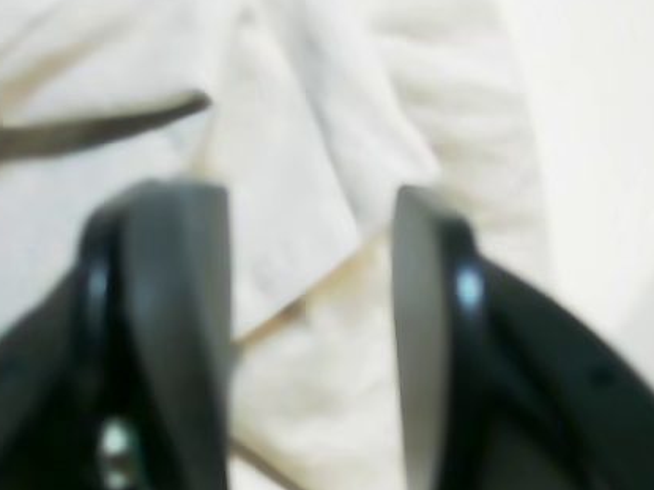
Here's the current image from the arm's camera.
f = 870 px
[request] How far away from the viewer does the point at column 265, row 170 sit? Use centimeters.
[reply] 25.6 cm, roughly.
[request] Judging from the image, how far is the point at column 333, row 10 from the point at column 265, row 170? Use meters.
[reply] Somewhere around 0.050 m.
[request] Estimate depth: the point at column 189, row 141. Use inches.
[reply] About 9.3 in from the camera.
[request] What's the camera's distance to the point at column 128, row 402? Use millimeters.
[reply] That's 92 mm.
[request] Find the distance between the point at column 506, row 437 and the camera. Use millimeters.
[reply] 86 mm.
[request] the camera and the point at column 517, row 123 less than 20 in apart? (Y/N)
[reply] Y
